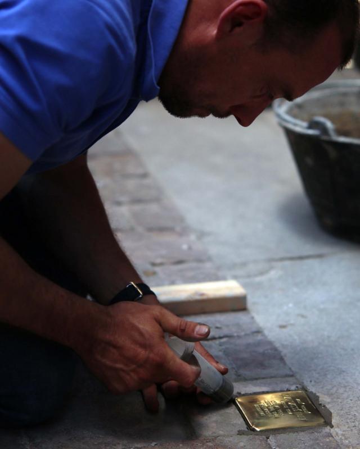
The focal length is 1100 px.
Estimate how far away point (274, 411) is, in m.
1.587
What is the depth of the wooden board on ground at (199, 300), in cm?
186.6
